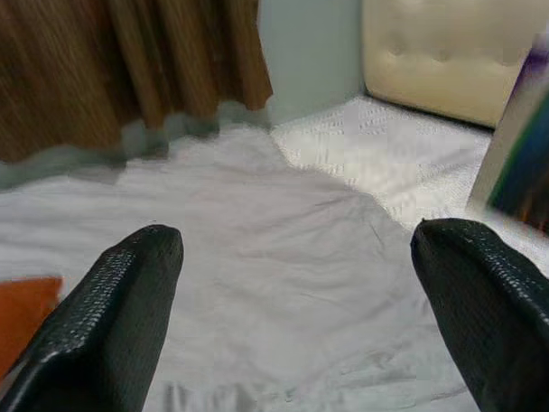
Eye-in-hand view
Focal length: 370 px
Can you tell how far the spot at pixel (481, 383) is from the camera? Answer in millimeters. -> Estimated at 71 millimeters.
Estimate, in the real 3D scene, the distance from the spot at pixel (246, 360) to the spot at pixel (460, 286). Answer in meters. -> The distance is about 0.383 meters.
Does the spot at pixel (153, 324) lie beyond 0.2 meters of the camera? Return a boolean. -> false
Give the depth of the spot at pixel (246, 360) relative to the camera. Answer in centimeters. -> Estimated at 41.8 centimeters.
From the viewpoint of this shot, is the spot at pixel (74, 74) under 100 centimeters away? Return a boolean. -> true
